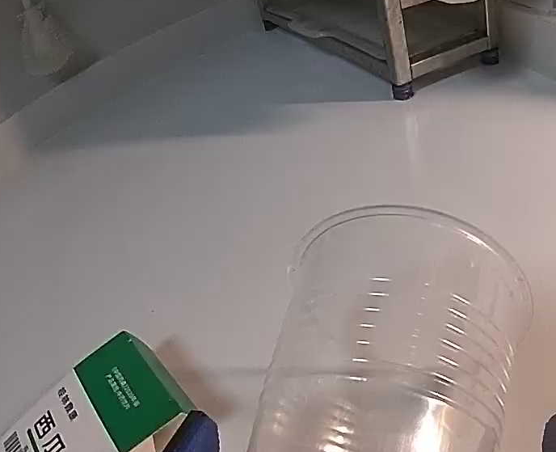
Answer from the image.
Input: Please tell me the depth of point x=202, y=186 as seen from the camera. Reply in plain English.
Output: The camera sees point x=202, y=186 at a depth of 27.7 centimeters.
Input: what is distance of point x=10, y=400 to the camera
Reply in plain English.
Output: Point x=10, y=400 lies at roughly 20.8 centimeters from the camera.
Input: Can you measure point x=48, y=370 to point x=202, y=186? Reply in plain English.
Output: From point x=48, y=370 to point x=202, y=186 it is 12.8 centimeters.
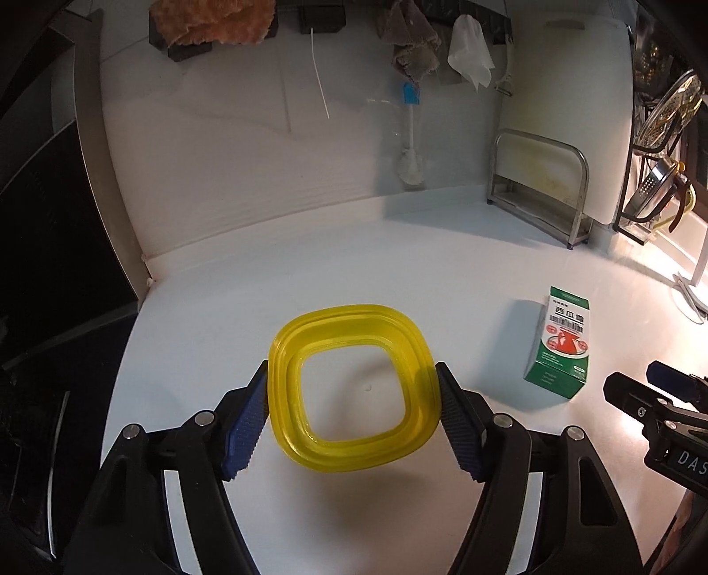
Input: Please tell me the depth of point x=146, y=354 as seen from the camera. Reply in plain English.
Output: The camera sees point x=146, y=354 at a depth of 23.8 centimeters.
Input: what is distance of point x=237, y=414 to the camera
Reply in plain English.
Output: Point x=237, y=414 lies at roughly 7.5 centimeters from the camera.
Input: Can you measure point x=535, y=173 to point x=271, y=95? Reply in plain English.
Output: From point x=535, y=173 to point x=271, y=95 it is 44.9 centimeters.
